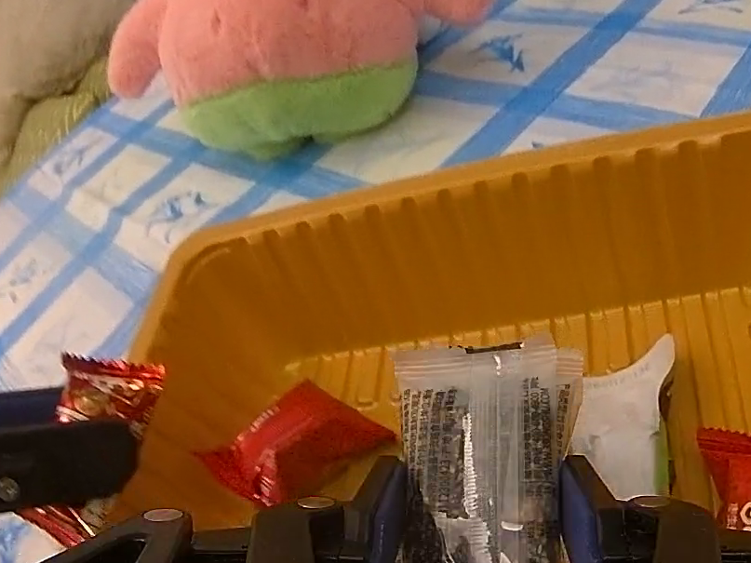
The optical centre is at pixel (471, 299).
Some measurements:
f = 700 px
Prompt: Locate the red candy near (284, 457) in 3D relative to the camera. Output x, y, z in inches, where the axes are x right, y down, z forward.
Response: (-2.8, 2.1, 9.4)

